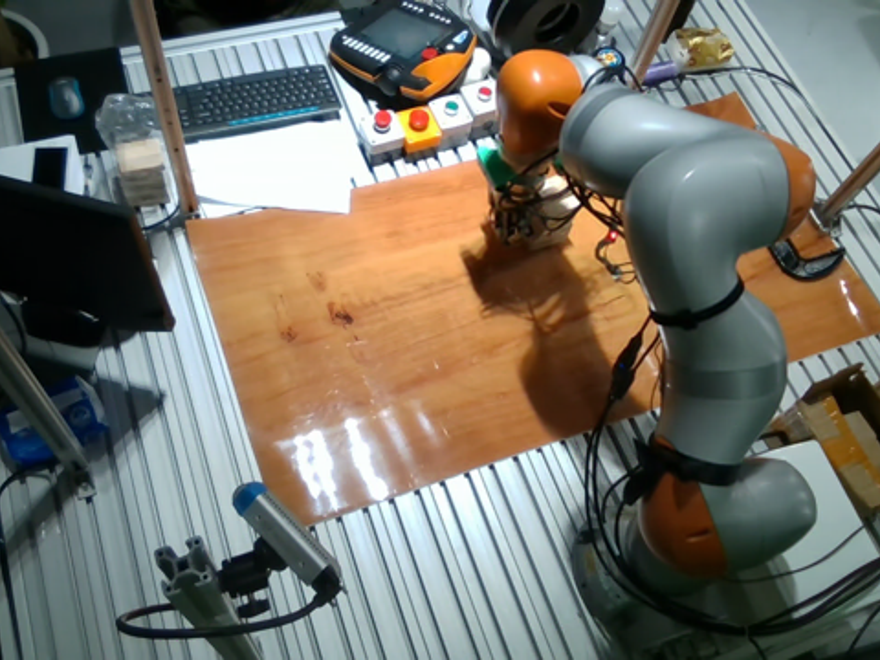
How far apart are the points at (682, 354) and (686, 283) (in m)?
0.098
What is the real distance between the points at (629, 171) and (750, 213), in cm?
18.9
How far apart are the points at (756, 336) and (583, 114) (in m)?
0.354
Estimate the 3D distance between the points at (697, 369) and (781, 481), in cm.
19.3
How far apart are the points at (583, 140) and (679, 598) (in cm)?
62.9
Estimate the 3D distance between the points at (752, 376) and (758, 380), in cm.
0.9
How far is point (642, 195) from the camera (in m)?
0.882
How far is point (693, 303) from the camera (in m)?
0.894
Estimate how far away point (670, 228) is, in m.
0.862
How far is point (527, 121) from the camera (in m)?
1.189
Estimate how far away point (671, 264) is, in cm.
87.8
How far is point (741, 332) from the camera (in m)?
0.901
